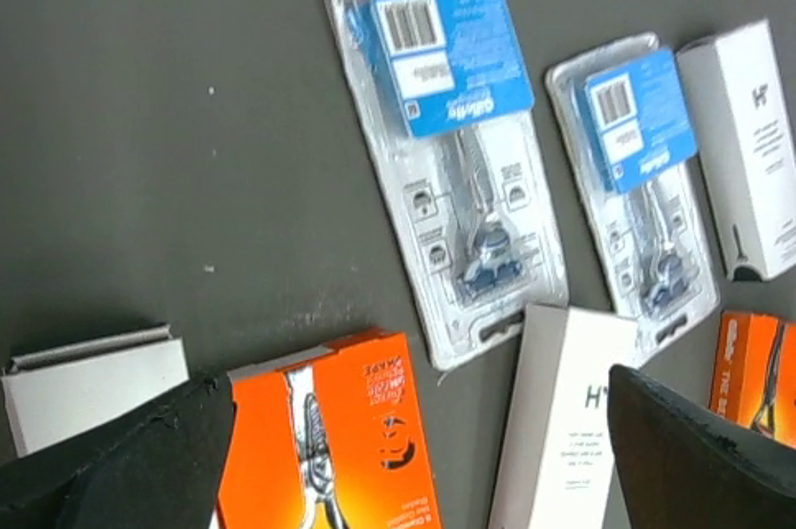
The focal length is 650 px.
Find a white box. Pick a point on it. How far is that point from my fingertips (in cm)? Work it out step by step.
Where the fingertips would meet: at (417, 384), depth ≈ 14.9 cm
White box: at (731, 78), depth ≈ 41.0 cm
Ahead = object depth − fingertip depth = 41.0 − 14.9 = 26.1 cm
Right of the fingertips ≈ 20.4 cm
Down from the fingertips ≈ -16.3 cm
Straight-line distance = √(ahead² + right² + down²) = √(26.1² + 20.4² + (-16.3)²) = 36.9 cm
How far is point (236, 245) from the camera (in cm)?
28.1
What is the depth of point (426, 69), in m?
0.31
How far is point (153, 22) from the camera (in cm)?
25.9
